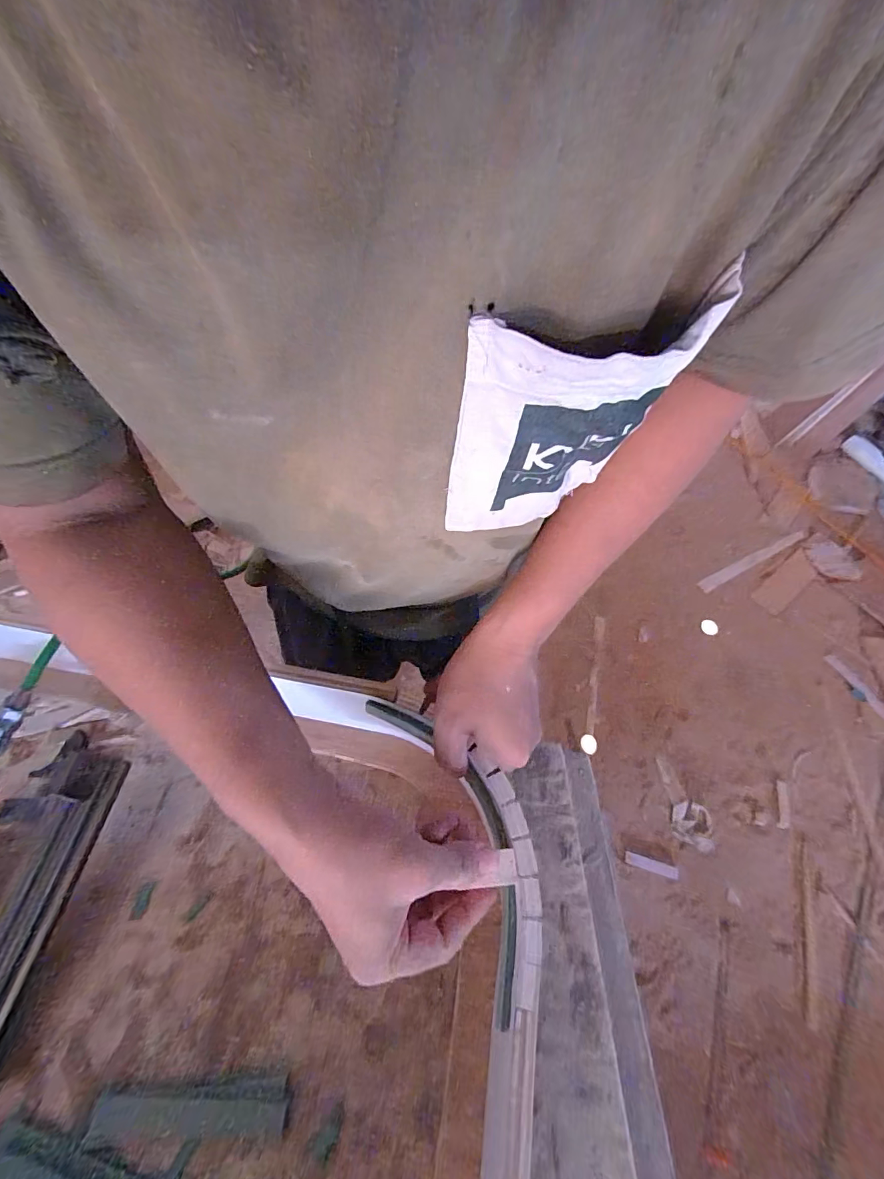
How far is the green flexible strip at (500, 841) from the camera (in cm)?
32.7
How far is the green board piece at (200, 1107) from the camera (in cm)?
29.3
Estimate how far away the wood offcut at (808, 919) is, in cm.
103.1
